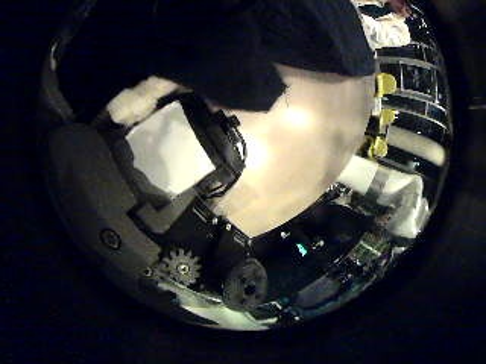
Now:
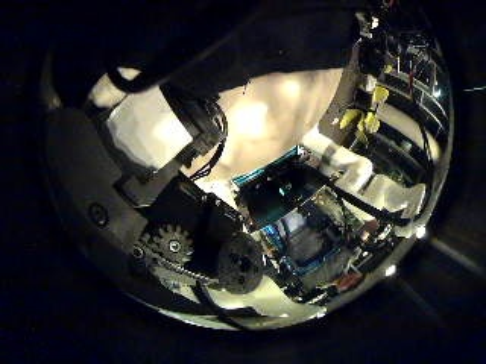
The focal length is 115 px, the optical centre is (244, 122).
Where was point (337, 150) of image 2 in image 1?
[390, 175]
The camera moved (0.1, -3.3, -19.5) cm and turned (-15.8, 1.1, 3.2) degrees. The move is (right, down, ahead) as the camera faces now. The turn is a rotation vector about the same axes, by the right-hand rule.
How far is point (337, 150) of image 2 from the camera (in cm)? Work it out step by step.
Same point in image 1: (390, 175)
Lens distortion: too large to triangulate
Depth by eye: about 34.9 cm
